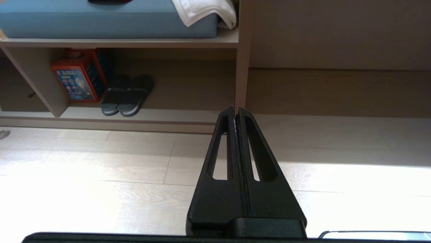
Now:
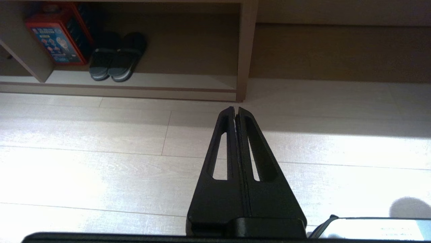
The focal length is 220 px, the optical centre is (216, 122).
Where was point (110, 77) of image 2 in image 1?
[119, 112]
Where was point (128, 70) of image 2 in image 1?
[136, 106]
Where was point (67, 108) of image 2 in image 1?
[77, 140]
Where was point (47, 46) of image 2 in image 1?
[67, 86]
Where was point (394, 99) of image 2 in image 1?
[380, 131]
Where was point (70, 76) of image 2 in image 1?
[83, 112]
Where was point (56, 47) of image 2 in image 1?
[74, 86]
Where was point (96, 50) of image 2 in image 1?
[108, 89]
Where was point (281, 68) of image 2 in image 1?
[274, 105]
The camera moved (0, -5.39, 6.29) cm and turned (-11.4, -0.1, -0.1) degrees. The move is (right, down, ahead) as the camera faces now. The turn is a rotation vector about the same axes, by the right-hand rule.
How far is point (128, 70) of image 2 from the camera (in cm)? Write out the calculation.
Same point in image 1: (136, 106)
Lens distortion: small
With the camera's turn undone = (136, 106) rotated by (11.4, 0.1, 0.1) degrees = (134, 61)
Shift in y = 61 - 70 = -9 px, too small to triangulate
Depth ≈ 87.2 cm
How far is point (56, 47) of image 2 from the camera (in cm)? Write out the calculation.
Same point in image 1: (74, 86)
Lens distortion: small
With the camera's turn undone = (74, 86) rotated by (11.4, 0.1, 0.1) degrees = (67, 39)
Shift in x = 67 - 56 = 11 px
Pixels from centre = 67 - 216 = -149 px
Depth = (focal length * move right - pixels from centre * move ahead) / shift = (220 * 0 - (-149) * 6.29) / 11 = (0 - (-937.21)) / 11 = 937.21 / 11 = 85.2 cm
